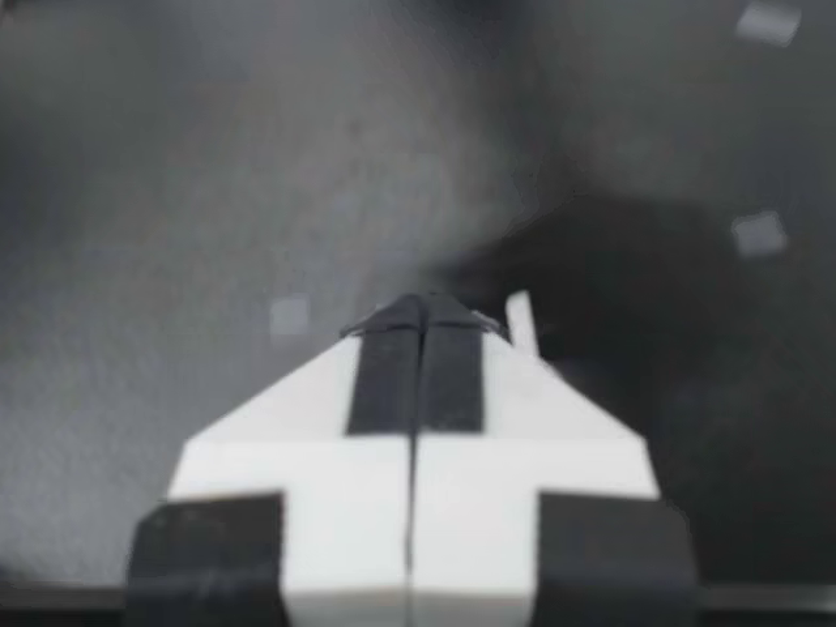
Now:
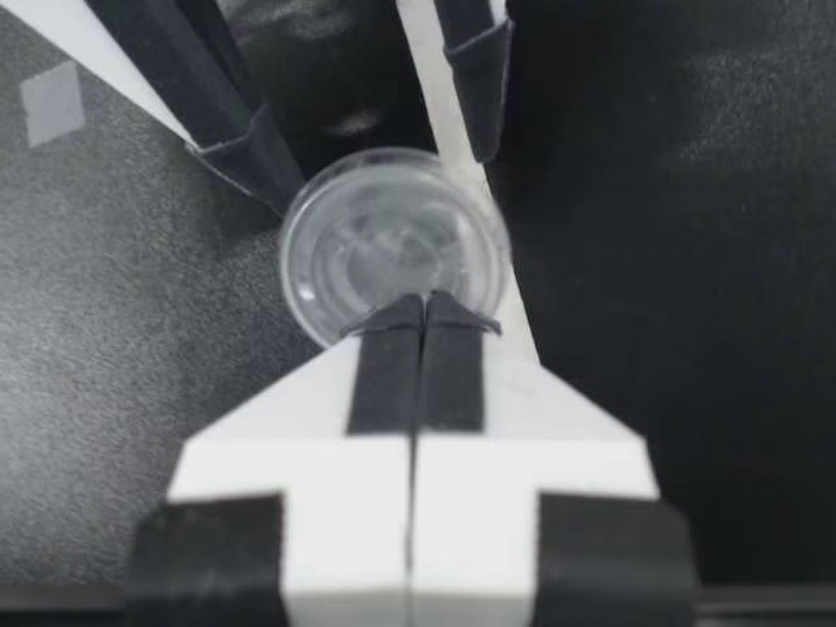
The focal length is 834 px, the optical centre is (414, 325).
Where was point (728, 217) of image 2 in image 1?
[674, 444]
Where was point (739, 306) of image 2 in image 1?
[675, 492]
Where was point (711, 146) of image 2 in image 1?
[669, 406]
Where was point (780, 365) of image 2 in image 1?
[694, 527]
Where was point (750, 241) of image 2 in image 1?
[685, 459]
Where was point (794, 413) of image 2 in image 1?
[699, 554]
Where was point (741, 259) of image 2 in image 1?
[679, 467]
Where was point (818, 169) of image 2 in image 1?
[724, 427]
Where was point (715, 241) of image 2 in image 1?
[666, 455]
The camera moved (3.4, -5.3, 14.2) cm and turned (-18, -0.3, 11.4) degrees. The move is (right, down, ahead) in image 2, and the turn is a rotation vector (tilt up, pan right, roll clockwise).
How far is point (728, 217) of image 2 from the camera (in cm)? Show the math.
Same point in image 1: (674, 444)
Lens distortion: small
Without the rotation = (674, 444) rotated by (18, 0.3, -11.4) degrees = (675, 126)
Shift in y = 126 - 217 = -91 px
Pixels from centre = 126 - 325 = -199 px
Depth = (focal length * move down - pixels from centre * move ahead) / shift = (834 * (-5.3) - (-199) * 14.2) / (-91) = (-4420.2 - (-2825.8)) / (-91) = -1594.4 / (-91) = 17.5 cm
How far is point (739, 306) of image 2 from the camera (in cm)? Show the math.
Same point in image 1: (675, 492)
Lens distortion: small
Without the rotation = (675, 492) rotated by (18, 0.3, -11.4) degrees = (681, 174)
Shift in y = 174 - 306 = -132 px
Pixels from centre = 174 - 325 = -151 px
Depth = (focal length * move down - pixels from centre * move ahead) / shift = (834 * (-5.3) - (-151) * 14.2) / (-132) = (-4420.2 - (-2144.2)) / (-132) = -2276 / (-132) = 17.2 cm
